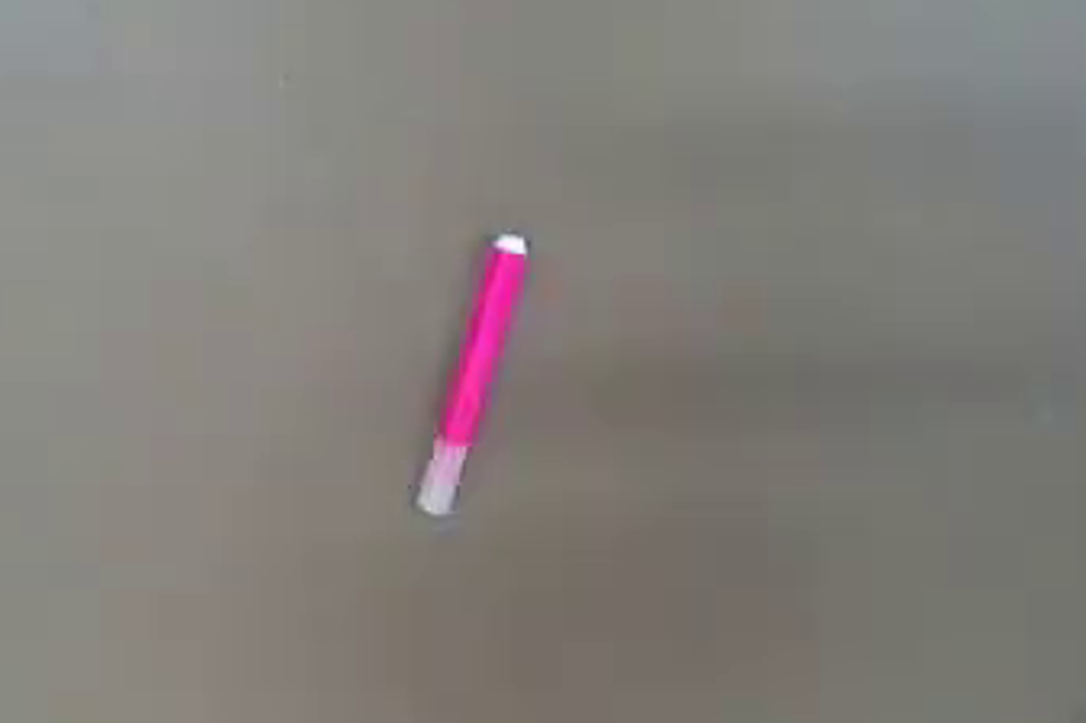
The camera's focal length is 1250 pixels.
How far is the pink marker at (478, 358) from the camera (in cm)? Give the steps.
True size ≈ 13.4 cm
Edge pixels: (431, 515), (516, 235)
Size in pixels = √((516 − 431)² + (515 − 235)²) = 293 px
Distance from the camera = focal length × true size / size in pixels = 1250 × 13.4 / 293 = 57.2 cm
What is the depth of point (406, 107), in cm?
53.7
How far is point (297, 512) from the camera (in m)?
0.589
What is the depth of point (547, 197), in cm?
55.0
